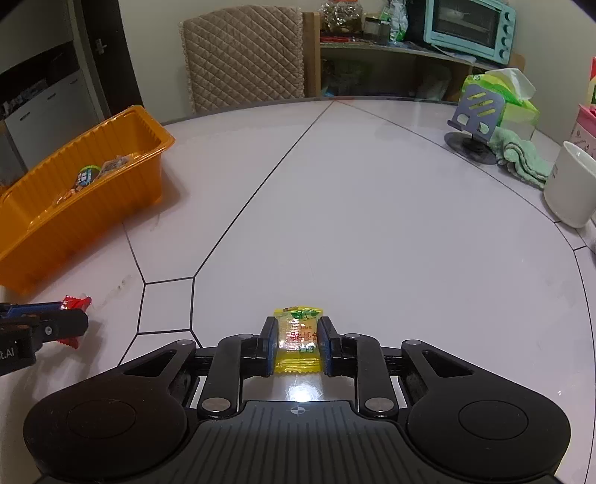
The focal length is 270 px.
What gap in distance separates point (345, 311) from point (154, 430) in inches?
5.99

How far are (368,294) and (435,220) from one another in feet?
0.352

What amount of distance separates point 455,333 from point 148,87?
4.647 feet

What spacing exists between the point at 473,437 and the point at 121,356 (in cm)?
20.9

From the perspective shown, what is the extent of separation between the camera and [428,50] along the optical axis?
0.708m

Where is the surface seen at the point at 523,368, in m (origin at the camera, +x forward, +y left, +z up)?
(0.140, -0.164, -0.081)

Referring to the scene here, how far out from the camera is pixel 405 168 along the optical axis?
288 millimetres

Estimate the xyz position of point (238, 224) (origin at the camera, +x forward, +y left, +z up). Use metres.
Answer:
(0.240, 0.051, 0.029)

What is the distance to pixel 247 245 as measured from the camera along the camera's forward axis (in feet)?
0.736

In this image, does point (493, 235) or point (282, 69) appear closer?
point (493, 235)

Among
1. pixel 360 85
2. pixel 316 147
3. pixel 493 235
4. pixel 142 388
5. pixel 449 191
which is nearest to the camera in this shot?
pixel 142 388

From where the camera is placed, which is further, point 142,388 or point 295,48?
point 295,48

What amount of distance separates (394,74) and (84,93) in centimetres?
279.6

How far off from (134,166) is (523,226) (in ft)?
1.276

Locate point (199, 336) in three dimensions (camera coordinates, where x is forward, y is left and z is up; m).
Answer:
(0.175, 0.066, -0.053)

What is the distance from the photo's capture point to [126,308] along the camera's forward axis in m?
0.189

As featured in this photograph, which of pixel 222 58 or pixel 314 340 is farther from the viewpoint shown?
pixel 222 58

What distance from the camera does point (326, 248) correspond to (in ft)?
0.716

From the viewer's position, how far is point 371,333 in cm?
17.1

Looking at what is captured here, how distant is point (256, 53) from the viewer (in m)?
0.778

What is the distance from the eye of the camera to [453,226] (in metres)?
0.228

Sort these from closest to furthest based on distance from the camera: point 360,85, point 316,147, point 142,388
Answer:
point 142,388 → point 316,147 → point 360,85

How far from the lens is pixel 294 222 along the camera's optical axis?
0.238 meters
